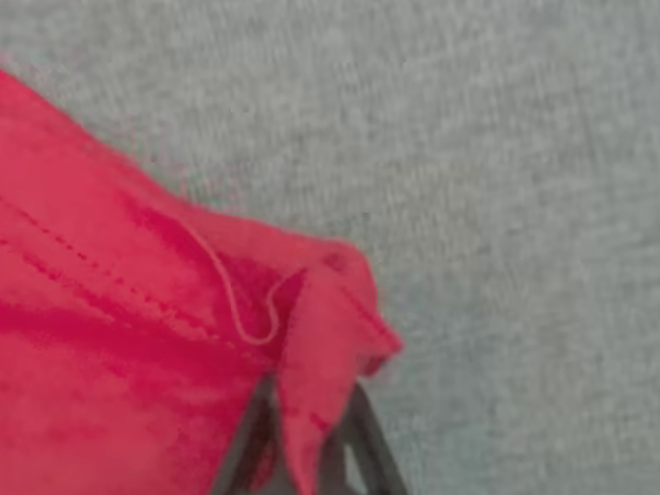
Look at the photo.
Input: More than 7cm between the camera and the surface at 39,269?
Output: Yep
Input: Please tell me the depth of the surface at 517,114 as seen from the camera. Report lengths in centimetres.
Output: 13.4cm
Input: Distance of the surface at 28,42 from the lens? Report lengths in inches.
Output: 5.1in
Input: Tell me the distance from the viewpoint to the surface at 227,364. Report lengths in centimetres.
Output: 12.8cm
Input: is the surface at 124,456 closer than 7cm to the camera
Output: Nope
